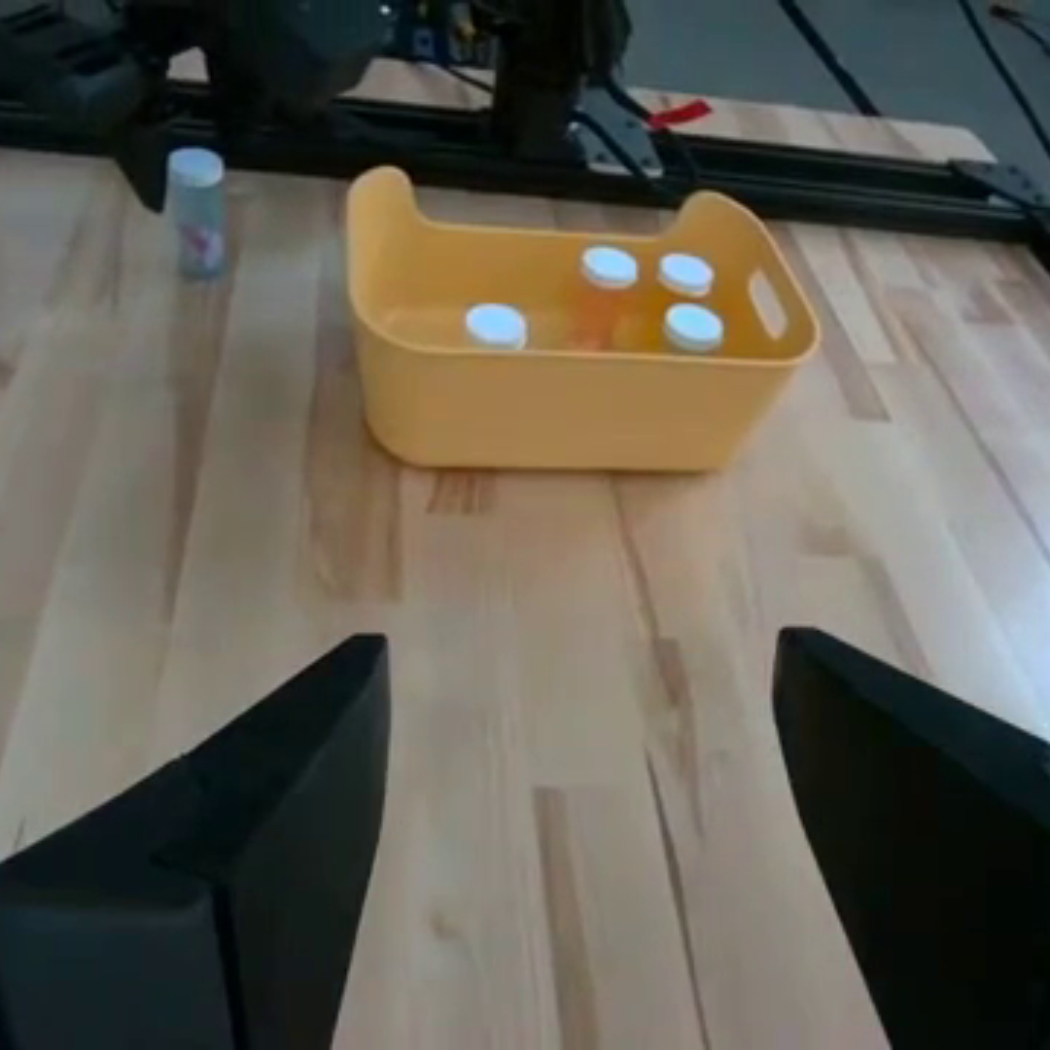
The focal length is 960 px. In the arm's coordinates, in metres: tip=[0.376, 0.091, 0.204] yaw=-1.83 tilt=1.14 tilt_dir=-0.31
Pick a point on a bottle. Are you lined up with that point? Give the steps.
Bottle: pixel (608, 266)
Where the gripper would land if lowered straight down: below the image
Gap right in the image ≈ 0.048 m
Gap up in the image ≈ 0.333 m
Image right, in the arm's axes = (cos(yaw), sin(yaw)) = (cos(-1.83), sin(-1.83)) = (-0.256, -0.967)
Image up, in the arm's axes = (-sin(yaw), cos(yaw)) = (0.967, -0.256)
Move = gap right × image right + gap up × image up = 0.048 × (-0.256, -0.967) + 0.333 × (0.967, -0.256) = (0.310, -0.132) m
New position = tip + move = (0.376, 0.091) + (0.310, -0.132) = (0.686, -0.041) m
Distance to move = √(0.310² + (-0.132)²) = 0.337 m
Lined up (within 0.02 m)? 0.337 ≥ 0.02, so no
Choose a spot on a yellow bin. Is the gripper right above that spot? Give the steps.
Yellow bin: pixel (541, 406)
Where the gripper would land if lowered straight down: below the image
Gap right in the image ≈ 0.018 m
Gap up in the image ≈ 0.246 m
Image right, in the arm's axes = (cos(yaw), sin(yaw)) = (cos(-1.83), sin(-1.83)) = (-0.256, -0.967)
Image up, in the arm's axes = (-sin(yaw), cos(yaw)) = (0.967, -0.256)
Move = gap right × image right + gap up × image up = 0.018 × (-0.256, -0.967) + 0.246 × (0.967, -0.256) = (0.233, -0.080) m
New position = tip + move = (0.376, 0.091) + (0.233, -0.080) = (0.609, 0.011) m
Distance to move = √(0.233² + (-0.080)²) = 0.246 m
Lined up (within 0.02 m)? 0.246 ≥ 0.02, so no
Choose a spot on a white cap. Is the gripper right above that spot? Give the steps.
White cap: pixel (689, 325)
Where the gripper would land if lowered straight down: below the image
Gap right in the image ≈ 0.082 m
Gap up in the image ≈ 0.292 m
Image right, in the arm's axes = (cos(yaw), sin(yaw)) = (cos(-1.83), sin(-1.83)) = (-0.256, -0.967)
Image up, in the arm's axes = (-sin(yaw), cos(yaw)) = (0.967, -0.256)
Move = gap right × image right + gap up × image up = 0.082 × (-0.256, -0.967) + 0.292 × (0.967, -0.256) = (0.261, -0.154) m
New position = tip + move = (0.376, 0.091) + (0.261, -0.154) = (0.637, -0.063) m
Distance to move = √(0.261² + (-0.154)²) = 0.303 m
Lined up (within 0.02 m)? 0.303 ≥ 0.02, so no
